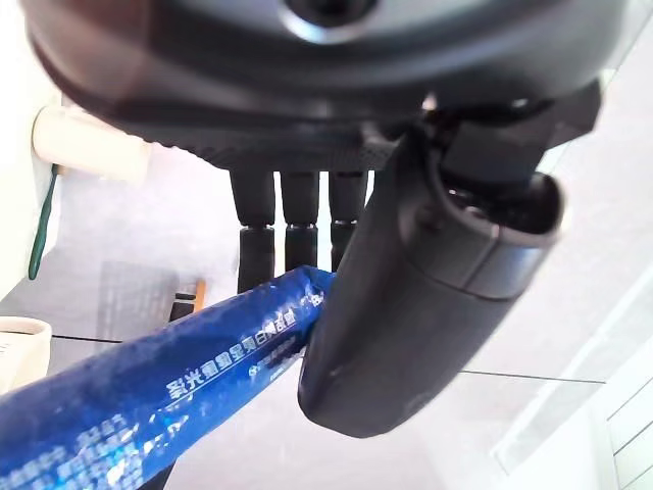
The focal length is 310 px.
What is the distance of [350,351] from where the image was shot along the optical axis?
0.073 m

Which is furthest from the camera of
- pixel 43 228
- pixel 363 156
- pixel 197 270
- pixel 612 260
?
pixel 612 260

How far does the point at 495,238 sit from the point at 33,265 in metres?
0.598

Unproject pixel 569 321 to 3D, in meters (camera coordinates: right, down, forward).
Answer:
(0.636, 0.173, 0.815)

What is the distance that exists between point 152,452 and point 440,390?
0.066 metres

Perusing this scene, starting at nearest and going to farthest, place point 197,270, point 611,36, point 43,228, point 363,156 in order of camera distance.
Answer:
point 611,36
point 363,156
point 43,228
point 197,270

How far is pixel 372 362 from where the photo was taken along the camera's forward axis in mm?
70

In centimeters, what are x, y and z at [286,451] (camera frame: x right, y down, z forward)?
(-11.6, 54.6, 86.1)

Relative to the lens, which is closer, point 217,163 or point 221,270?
point 217,163

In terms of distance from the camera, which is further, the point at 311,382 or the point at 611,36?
the point at 311,382

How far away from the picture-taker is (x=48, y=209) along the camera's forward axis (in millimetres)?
441

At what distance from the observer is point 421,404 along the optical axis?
0.076 metres

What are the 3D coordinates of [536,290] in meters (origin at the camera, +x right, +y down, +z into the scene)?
(0.502, 0.084, 0.747)

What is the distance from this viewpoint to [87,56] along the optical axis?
43 mm

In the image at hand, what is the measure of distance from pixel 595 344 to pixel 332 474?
2.845 ft

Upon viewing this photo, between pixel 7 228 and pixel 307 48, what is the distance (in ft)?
1.656

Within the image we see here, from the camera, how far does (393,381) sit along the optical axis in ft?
0.235

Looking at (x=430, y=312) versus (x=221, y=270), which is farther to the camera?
(x=221, y=270)

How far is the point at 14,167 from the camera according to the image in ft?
1.160

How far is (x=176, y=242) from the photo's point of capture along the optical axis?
55.6 cm

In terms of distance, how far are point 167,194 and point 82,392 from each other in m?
0.512

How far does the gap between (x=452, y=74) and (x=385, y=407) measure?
2.83 inches

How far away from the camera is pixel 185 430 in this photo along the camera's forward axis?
7.4cm
